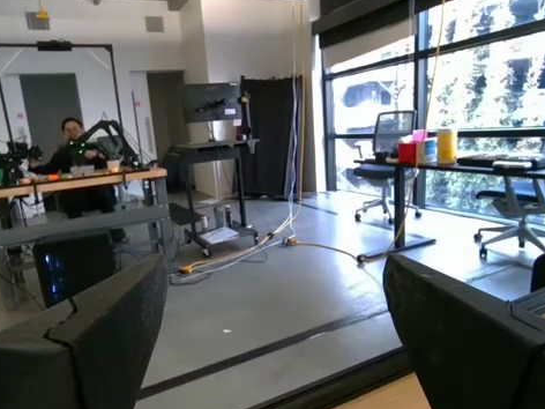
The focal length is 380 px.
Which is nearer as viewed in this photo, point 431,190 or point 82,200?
point 82,200

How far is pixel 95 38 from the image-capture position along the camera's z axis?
4.096 meters

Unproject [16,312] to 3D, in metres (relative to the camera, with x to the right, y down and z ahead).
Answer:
(-1.618, 0.684, 2.224)

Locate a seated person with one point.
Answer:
(71,142)

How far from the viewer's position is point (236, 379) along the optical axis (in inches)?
62.56

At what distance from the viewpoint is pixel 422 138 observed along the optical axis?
242.7 centimetres

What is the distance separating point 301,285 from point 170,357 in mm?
967

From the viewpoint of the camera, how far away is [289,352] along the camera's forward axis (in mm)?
1750

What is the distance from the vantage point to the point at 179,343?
73.52 inches

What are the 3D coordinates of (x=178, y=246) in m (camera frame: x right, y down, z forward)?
(-0.831, 0.371, 3.234)

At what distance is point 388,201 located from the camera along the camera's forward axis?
3665 mm

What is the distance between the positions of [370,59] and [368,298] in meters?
2.814

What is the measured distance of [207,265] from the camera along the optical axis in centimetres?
280.8

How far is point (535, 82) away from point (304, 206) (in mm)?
2275

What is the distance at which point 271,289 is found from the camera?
2389mm

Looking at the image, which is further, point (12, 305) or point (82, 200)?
point (82, 200)

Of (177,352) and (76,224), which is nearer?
(177,352)

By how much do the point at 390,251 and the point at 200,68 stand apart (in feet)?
9.424
